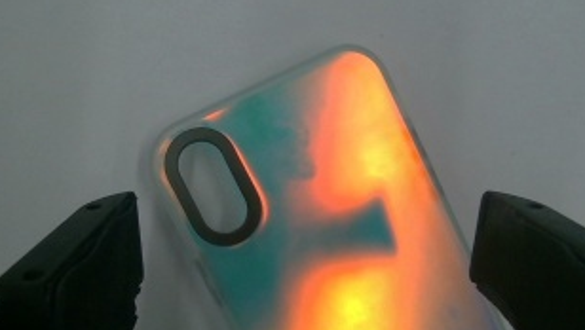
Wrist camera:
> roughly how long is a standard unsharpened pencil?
a standard unsharpened pencil is about 19 cm long.
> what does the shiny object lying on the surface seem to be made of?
plastic, by the look of it
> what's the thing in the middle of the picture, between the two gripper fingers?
it's a phone case with a camera cutout in one corner.
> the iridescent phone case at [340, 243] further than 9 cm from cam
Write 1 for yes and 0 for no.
1
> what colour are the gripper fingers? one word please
black
